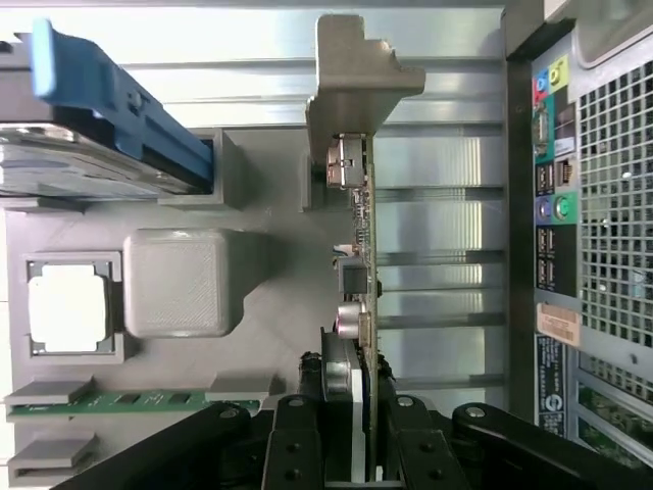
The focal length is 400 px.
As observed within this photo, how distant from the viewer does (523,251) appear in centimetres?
23.4

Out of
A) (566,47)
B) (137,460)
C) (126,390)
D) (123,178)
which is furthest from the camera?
(126,390)

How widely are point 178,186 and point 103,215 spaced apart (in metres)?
0.09

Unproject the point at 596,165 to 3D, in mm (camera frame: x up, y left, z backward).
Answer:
(38, -124, -182)

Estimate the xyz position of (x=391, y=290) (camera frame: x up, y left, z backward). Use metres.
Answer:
(-0.026, -0.041, -0.252)

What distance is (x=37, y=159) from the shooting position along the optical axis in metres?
0.12

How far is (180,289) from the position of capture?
0.10 m

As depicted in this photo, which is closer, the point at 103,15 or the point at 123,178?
the point at 123,178

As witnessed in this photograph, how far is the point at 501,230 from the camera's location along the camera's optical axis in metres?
0.25

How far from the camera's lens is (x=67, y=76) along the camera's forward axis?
8.5 cm

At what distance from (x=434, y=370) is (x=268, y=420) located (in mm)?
174

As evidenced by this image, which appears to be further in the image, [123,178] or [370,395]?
[123,178]

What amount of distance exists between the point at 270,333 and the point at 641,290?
18.5 centimetres

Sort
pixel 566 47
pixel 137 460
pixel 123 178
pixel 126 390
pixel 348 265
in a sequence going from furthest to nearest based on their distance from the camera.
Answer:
pixel 126 390 > pixel 566 47 > pixel 123 178 > pixel 348 265 > pixel 137 460

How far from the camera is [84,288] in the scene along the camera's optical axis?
22.5 centimetres

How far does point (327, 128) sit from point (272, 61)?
0.505ft

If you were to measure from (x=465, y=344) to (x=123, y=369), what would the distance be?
21.2 cm

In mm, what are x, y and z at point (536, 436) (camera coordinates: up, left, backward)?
(-43, -48, -91)

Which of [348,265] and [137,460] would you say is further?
[348,265]

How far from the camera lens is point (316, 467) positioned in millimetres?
76

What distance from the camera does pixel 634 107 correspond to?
0.524 ft

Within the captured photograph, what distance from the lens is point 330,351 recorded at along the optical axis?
0.427ft

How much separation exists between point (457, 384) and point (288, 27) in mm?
246
